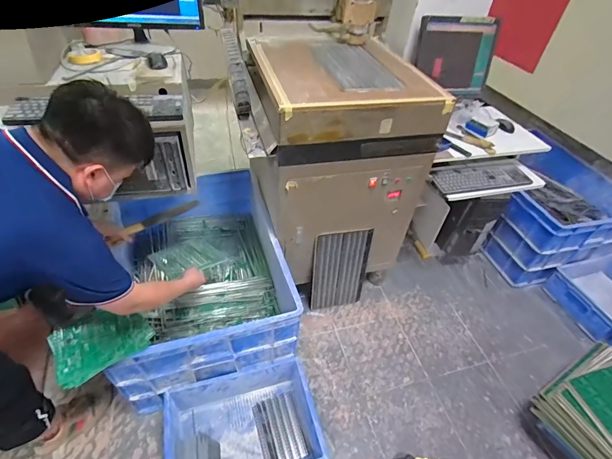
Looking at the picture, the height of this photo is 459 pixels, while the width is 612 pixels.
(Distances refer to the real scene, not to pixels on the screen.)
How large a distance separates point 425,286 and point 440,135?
0.89 meters

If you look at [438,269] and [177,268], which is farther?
[438,269]

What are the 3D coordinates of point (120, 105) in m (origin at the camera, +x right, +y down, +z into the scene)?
(-0.381, -0.255, 0.708)

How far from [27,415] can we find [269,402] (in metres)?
0.76

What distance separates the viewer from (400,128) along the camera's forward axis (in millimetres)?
1132

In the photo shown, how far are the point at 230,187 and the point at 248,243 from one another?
0.30 meters

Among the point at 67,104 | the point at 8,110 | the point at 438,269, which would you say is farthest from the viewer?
the point at 438,269

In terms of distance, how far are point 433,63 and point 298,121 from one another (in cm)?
89.7

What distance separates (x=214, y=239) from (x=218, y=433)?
2.782 ft

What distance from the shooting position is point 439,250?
1921 millimetres

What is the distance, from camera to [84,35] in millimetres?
1399

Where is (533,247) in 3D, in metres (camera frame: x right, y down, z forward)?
(1.142, 0.092, 1.732)

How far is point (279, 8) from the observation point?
1.39 meters

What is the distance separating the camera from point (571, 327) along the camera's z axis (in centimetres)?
170.6

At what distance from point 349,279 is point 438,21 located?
1.19 m

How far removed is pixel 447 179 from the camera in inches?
56.88

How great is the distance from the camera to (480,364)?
1540 millimetres

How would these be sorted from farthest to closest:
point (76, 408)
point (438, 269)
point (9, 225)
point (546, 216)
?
point (438, 269) → point (546, 216) → point (76, 408) → point (9, 225)

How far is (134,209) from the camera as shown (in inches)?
71.76

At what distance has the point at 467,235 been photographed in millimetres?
1816

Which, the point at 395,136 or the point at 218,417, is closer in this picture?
the point at 395,136

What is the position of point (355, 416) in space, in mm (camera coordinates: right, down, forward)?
(193, 724, 1333)

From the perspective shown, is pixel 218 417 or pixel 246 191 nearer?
pixel 218 417
